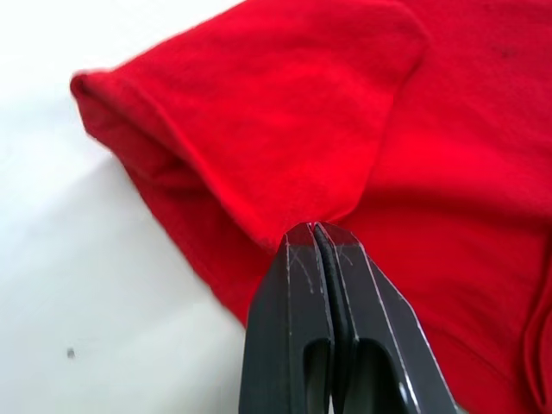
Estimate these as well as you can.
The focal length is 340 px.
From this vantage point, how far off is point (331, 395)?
Maybe 6.4 cm.
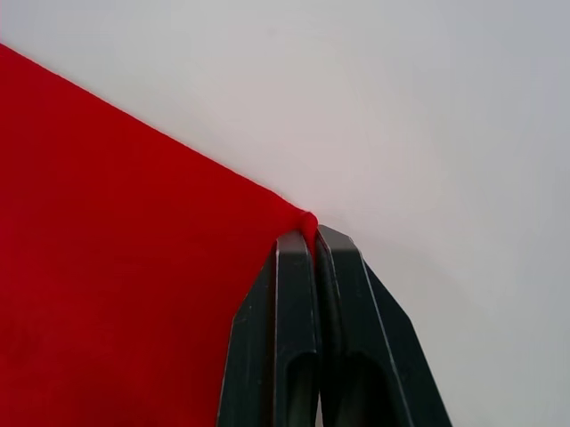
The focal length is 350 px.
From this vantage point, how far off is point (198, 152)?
Maybe 11.3 cm.
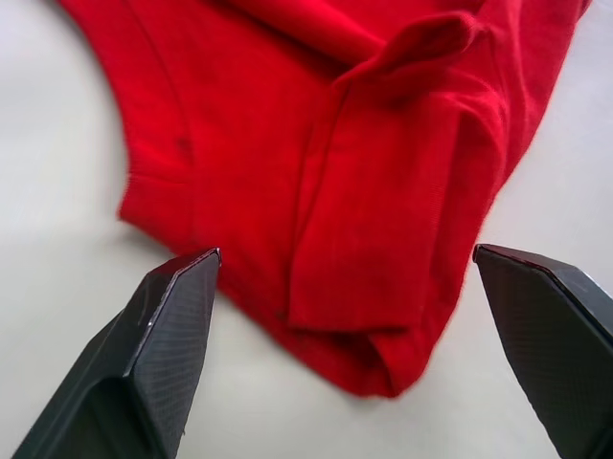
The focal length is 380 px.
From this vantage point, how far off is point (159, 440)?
Maybe 6.1 cm.
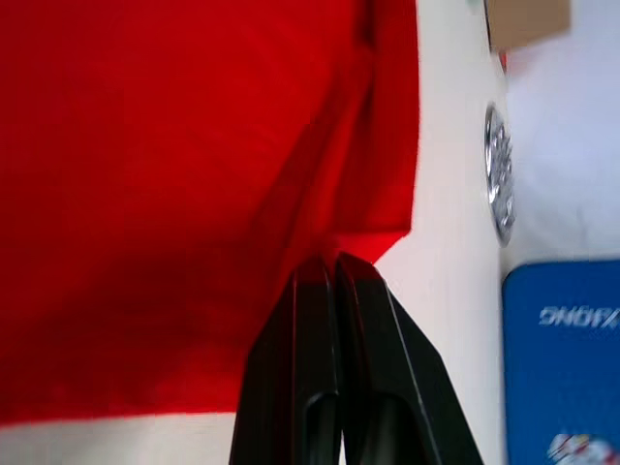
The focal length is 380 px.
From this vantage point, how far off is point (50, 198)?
Maybe 8.6 cm.
